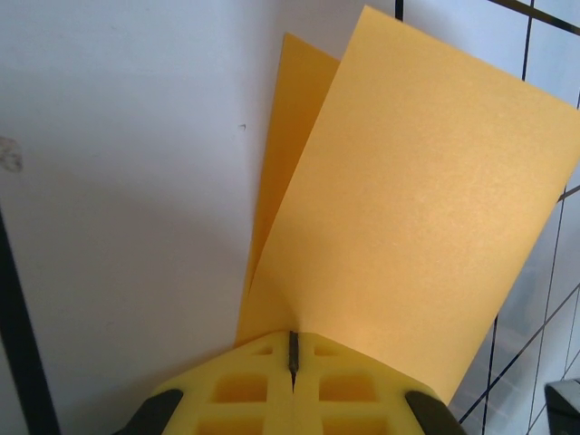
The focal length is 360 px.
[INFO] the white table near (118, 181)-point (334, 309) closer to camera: white table near (118, 181)
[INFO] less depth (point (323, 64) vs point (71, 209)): point (71, 209)
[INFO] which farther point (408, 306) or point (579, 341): point (579, 341)
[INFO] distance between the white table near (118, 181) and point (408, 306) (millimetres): 75
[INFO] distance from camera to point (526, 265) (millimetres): 219
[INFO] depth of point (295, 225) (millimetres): 85
